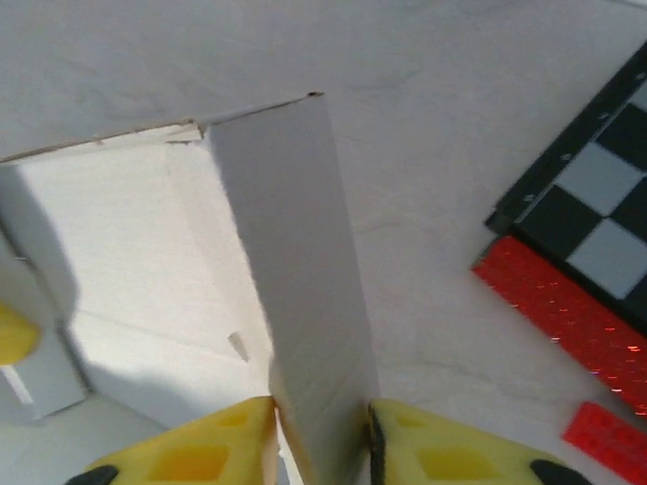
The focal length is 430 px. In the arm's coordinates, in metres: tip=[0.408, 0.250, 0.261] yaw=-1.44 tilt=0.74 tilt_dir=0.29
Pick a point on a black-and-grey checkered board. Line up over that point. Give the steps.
Black-and-grey checkered board: at (611, 216)
Where the gripper would land: (321, 420)
Error right in the picture ≈ 0.170 m
Error up in the picture ≈ 0.112 m
Picture right, in the arm's axes = (cos(yaw), sin(yaw)) = (cos(-1.44), sin(-1.44)) = (0.130, -0.991)
Picture up, in the arm's axes = (-sin(yaw), cos(yaw)) = (0.991, 0.130)
Move = error right · picture right + error up · picture up = 0.170 · (0.130, -0.991) + 0.112 · (0.991, 0.130) = (0.133, -0.154) m
Target = tip + move = (0.408, 0.250) + (0.133, -0.154) = (0.541, 0.096) m
Length of the move = √(0.133² + (-0.154)²) = 0.203 m
Lined up to begin with (within 0.02 m)? 0.203 ≥ 0.02, so no
